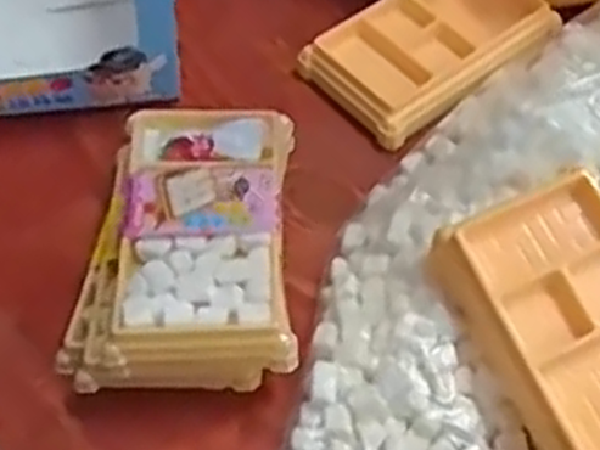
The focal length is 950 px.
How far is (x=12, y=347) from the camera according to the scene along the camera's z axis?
46.8cm

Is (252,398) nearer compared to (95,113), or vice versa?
(252,398)

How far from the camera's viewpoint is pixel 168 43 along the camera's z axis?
1.704 feet

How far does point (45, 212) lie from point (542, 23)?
0.991ft

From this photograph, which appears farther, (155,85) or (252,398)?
(155,85)

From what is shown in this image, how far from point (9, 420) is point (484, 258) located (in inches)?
8.96

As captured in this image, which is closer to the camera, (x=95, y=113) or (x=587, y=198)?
(x=587, y=198)

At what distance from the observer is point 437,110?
528mm

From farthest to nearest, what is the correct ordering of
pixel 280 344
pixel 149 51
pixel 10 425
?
1. pixel 149 51
2. pixel 10 425
3. pixel 280 344

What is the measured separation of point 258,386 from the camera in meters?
0.44

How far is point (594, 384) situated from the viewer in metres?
0.39

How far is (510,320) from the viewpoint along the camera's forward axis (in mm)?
403

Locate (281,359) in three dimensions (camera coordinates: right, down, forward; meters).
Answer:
(-0.008, 0.057, 0.407)

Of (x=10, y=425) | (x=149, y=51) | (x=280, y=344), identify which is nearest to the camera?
(x=280, y=344)

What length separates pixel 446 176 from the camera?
1.560ft

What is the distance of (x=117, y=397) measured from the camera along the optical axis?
445mm

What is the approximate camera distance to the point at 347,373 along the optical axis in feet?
1.39

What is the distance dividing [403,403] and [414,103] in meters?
0.18

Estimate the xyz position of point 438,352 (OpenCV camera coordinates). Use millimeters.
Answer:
(61, 56, 418)

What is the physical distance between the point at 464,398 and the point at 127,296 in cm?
15.1

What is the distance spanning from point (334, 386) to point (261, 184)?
0.321 feet

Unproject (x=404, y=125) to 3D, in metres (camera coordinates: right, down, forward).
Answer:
(0.057, -0.054, 0.522)

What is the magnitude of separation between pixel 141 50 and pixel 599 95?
239 mm
